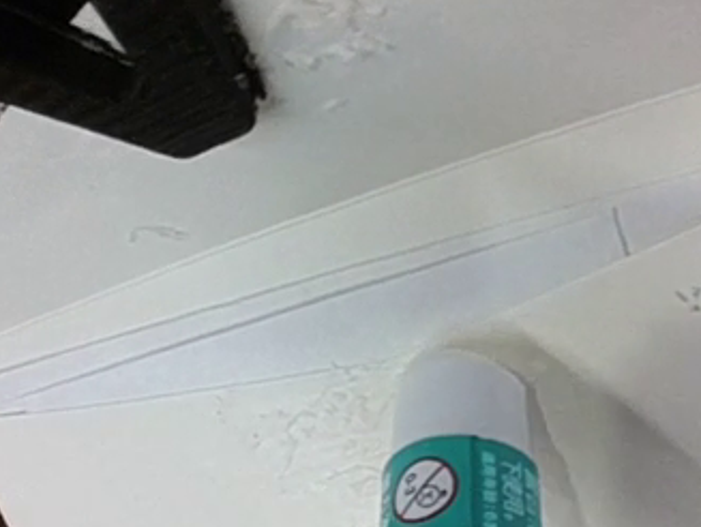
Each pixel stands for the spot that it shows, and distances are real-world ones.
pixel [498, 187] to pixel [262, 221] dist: 40 mm.
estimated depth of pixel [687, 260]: 113 mm.
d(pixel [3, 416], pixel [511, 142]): 127 mm.
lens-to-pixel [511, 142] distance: 113 mm.
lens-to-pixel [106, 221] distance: 131 mm.
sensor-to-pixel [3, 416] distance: 156 mm.
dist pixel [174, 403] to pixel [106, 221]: 38 mm.
